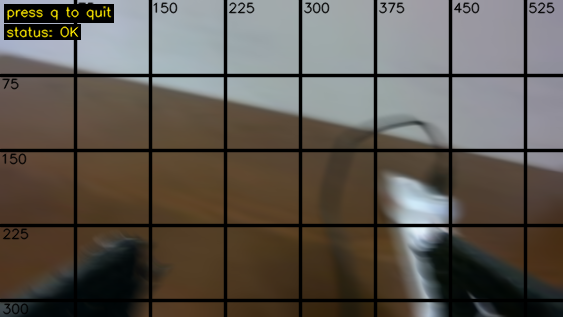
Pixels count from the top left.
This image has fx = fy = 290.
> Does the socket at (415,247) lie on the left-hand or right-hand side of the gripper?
Right
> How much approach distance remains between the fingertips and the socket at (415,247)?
17.0 centimetres
